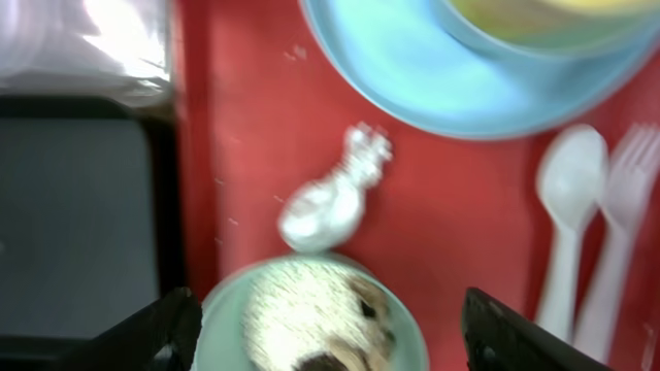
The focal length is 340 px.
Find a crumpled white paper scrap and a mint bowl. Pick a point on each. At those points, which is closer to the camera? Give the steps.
Crumpled white paper scrap: at (330, 196), depth ≈ 18.0 cm
Mint bowl: at (314, 322), depth ≈ 20.2 cm
Depths: 18.0 < 20.2
Closer to the camera: crumpled white paper scrap
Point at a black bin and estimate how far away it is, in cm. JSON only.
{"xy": [84, 227], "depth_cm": 21.4}
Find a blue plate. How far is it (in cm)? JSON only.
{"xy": [465, 71], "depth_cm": 18.1}
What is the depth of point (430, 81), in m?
0.18
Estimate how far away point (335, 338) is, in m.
0.20
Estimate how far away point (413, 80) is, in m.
0.18
